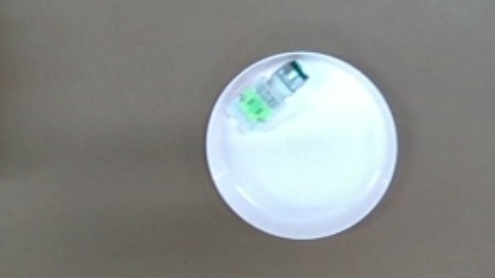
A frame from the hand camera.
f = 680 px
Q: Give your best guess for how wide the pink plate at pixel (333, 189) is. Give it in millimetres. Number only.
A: 186
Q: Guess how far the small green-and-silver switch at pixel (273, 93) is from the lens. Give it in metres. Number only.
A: 0.644
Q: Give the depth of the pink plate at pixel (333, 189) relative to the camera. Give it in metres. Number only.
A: 0.673
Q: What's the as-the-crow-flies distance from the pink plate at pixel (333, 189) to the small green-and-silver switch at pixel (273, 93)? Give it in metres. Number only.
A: 0.114
